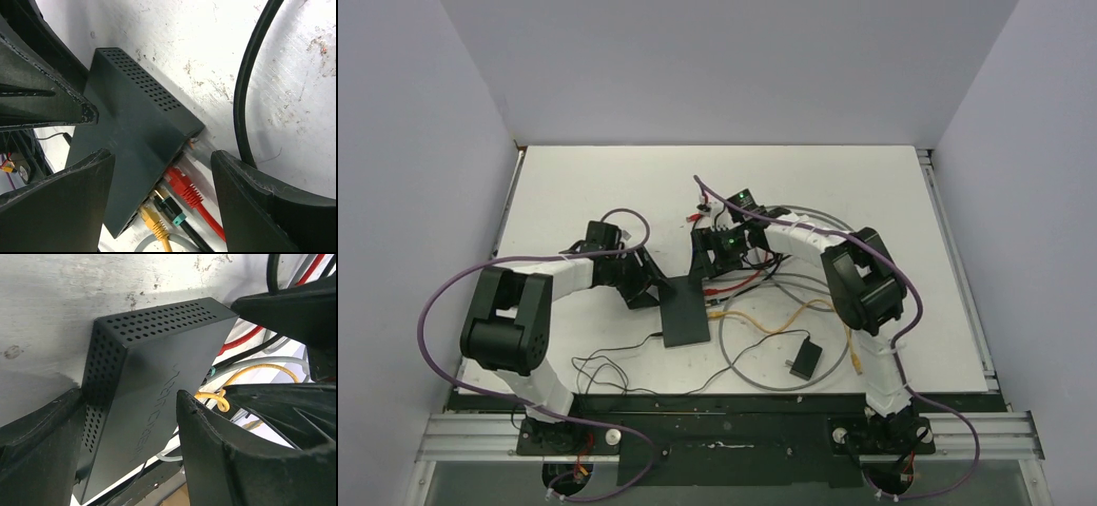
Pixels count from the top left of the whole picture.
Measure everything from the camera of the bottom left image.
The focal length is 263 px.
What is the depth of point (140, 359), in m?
0.124
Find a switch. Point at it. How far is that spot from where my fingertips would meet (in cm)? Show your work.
Where the fingertips would meet: pixel (128, 393), depth ~ 14.9 cm
Switch: pixel (155, 384), depth ~ 15.1 cm
Forward = object depth - fingertip depth = 15.1 - 14.9 = 0.2 cm
Right of the fingertips ~ 1.5 cm
Down from the fingertips ~ -0.5 cm
Distance = sqrt(forward**2 + right**2 + down**2) = sqrt(0.2**2 + 1.5**2 + (-0.5)**2) = 1.6 cm
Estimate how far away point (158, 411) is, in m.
0.180
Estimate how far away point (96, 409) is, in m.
0.142
